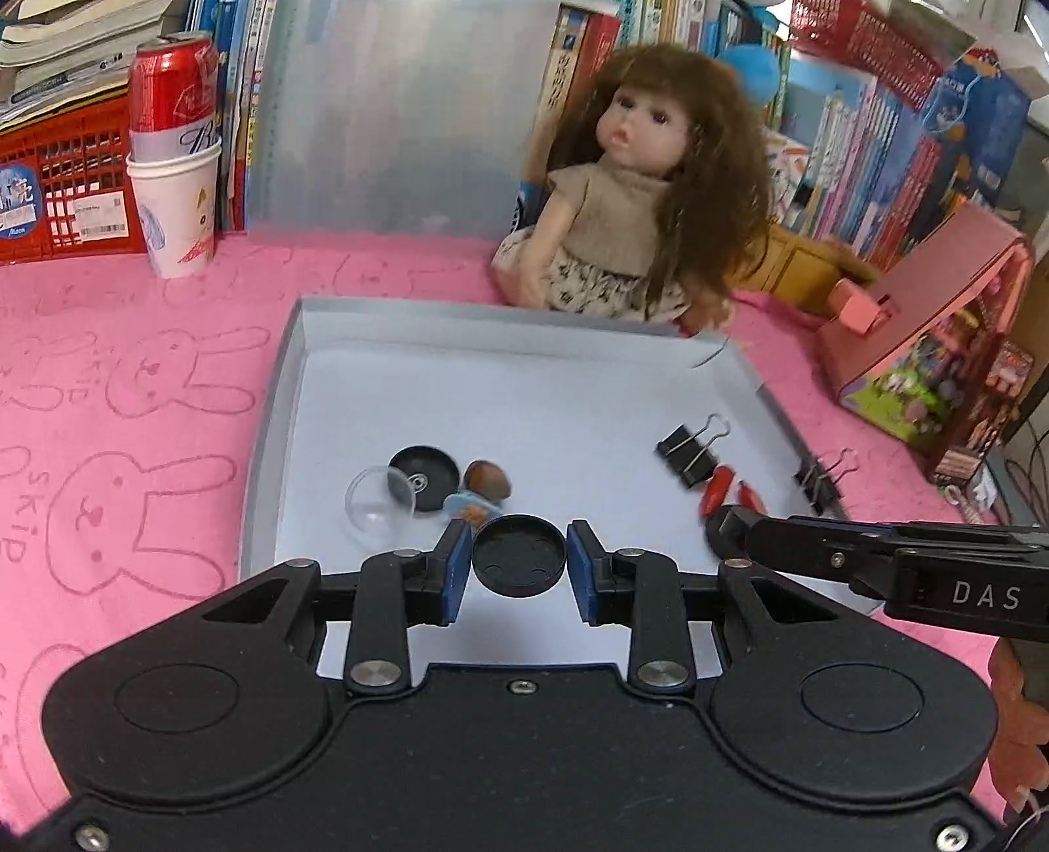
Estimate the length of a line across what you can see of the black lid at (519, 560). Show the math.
True size ~ 2.9 cm
Edges: (519, 514), (519, 598)
Apparent size = 598 - 514 = 84 px
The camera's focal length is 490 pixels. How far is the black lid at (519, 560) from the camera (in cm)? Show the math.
Depth = focal length * true size / apparent size = 490 * 2.9 / 84 = 16.9 cm
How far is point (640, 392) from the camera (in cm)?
31.8
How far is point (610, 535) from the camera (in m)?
0.23
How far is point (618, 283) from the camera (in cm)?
37.2
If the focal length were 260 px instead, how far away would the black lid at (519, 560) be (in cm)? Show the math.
Depth = focal length * true size / apparent size = 260 * 2.9 / 84 = 9.0 cm
